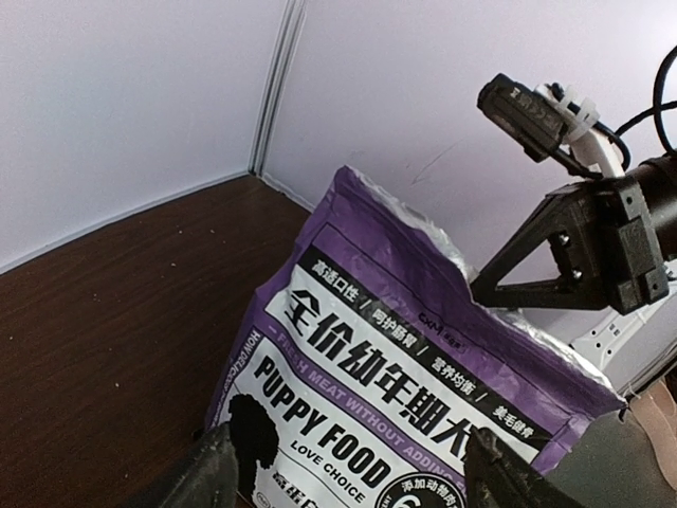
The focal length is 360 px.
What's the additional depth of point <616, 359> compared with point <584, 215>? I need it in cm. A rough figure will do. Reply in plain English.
40 cm.

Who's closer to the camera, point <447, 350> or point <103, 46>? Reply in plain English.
Point <447, 350> is closer to the camera.

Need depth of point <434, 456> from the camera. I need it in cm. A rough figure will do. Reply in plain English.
The depth is 20 cm.

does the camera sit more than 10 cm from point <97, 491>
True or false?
True

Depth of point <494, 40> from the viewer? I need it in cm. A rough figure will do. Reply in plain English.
Roughly 49 cm.

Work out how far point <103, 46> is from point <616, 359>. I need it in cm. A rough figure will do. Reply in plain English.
Around 106 cm, point to point.

